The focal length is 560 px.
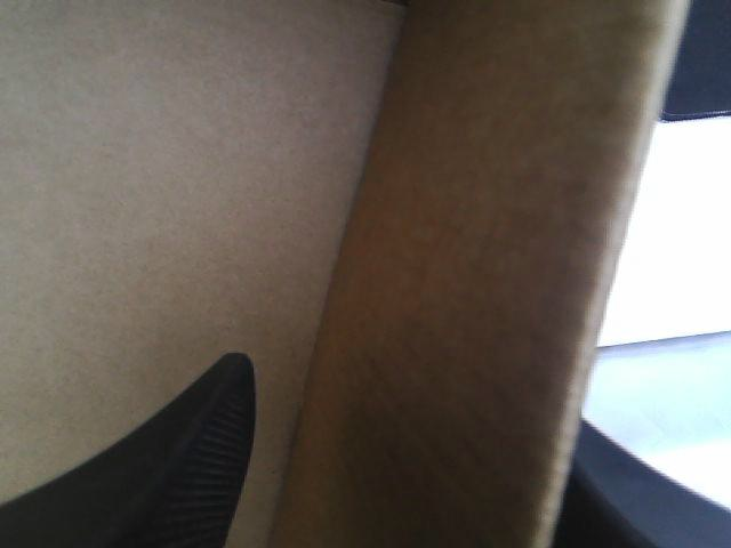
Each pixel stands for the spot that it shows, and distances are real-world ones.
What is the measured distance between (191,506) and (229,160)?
9.5cm

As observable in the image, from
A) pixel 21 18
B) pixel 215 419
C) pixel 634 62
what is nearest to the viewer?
pixel 634 62

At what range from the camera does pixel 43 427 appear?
156mm

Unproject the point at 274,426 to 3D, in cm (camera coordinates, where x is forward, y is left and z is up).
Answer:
(16.5, 2.6, -5.2)

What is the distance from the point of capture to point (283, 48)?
0.504 ft

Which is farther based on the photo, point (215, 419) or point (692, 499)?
point (215, 419)

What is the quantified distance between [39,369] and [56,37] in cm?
8.8

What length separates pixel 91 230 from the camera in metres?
0.15

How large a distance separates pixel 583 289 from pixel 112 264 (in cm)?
13.0

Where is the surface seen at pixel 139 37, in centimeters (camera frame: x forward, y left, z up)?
(14.8, 5.9, 5.5)

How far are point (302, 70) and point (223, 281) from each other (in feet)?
0.20

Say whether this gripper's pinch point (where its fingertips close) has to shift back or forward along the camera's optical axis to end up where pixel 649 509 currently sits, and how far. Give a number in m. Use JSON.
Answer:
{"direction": "back", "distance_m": 0.053}

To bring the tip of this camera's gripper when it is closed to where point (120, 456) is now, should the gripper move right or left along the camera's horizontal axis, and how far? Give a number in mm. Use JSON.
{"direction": "left", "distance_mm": 35}

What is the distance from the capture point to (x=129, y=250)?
15.4cm

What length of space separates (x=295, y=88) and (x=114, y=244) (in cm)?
6.5

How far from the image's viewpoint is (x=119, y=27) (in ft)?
0.48

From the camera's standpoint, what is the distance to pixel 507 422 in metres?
0.07

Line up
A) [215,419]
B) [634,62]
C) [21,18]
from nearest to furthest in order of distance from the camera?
[634,62] < [215,419] < [21,18]

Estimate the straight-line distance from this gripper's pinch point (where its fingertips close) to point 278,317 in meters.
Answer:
0.05

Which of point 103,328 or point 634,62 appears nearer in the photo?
point 634,62

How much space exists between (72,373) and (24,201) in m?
0.05

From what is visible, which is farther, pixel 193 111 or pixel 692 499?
pixel 193 111

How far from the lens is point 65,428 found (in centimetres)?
15.7

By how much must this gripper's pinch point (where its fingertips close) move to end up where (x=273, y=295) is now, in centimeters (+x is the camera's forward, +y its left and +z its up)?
(3.8, 2.7, 1.9)

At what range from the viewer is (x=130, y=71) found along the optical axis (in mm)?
149

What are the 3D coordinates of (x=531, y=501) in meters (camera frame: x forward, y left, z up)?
(0.066, -0.019, -0.030)

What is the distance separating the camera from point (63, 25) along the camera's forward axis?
0.15 meters
